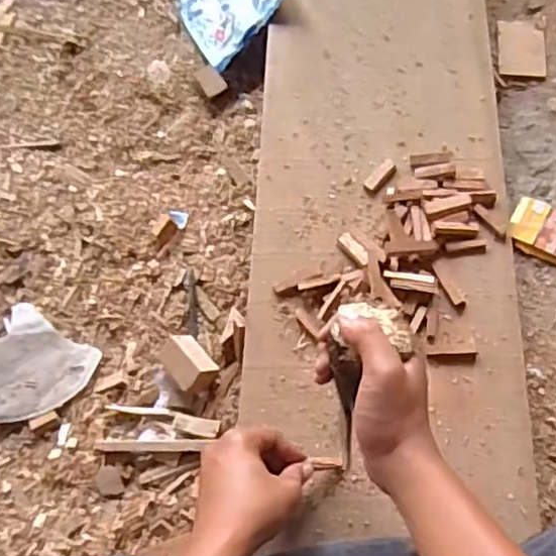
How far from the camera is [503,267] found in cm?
67.8

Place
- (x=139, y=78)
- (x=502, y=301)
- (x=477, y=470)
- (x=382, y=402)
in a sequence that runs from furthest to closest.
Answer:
(x=139, y=78), (x=502, y=301), (x=477, y=470), (x=382, y=402)

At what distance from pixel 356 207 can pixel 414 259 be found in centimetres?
9.0

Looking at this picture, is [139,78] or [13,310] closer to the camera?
[13,310]

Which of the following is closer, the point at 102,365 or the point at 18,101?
the point at 102,365

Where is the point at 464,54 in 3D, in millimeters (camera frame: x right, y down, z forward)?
(230, -275, 790)

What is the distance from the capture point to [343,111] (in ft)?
2.54

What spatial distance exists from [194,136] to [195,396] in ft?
1.13

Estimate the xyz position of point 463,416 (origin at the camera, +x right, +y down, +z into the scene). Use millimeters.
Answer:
(179, 133, 618)

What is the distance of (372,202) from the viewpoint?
722 millimetres

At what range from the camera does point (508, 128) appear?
799 mm

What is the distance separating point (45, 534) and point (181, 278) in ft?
0.94

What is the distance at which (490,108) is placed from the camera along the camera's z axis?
2.480 ft

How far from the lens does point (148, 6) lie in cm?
96.9

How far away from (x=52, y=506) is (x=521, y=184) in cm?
61.4

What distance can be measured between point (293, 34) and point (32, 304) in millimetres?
441

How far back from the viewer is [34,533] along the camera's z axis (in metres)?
0.68

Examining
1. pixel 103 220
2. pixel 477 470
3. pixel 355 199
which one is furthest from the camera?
pixel 103 220

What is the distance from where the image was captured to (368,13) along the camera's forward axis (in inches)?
32.78

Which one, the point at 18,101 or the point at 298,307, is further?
the point at 18,101

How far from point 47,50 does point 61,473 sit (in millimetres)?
562

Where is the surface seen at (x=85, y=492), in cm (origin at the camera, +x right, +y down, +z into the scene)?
(-18.6, 21.2, 68.9)

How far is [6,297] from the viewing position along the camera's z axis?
782mm
